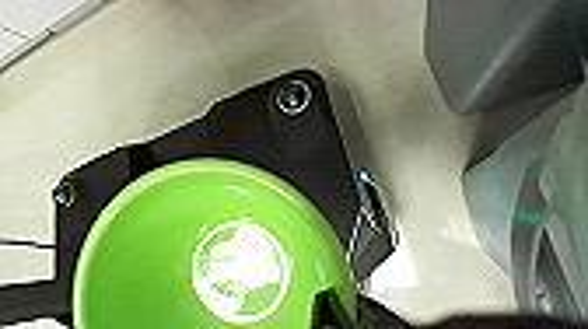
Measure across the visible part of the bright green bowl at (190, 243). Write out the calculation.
Physical size ~ 12.1 cm
Endpoints: (85, 243), (337, 243)
Size in pixels = 337 - 85 = 252 px
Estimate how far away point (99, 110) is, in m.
1.061
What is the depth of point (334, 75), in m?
0.774
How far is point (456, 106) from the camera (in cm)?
61.8
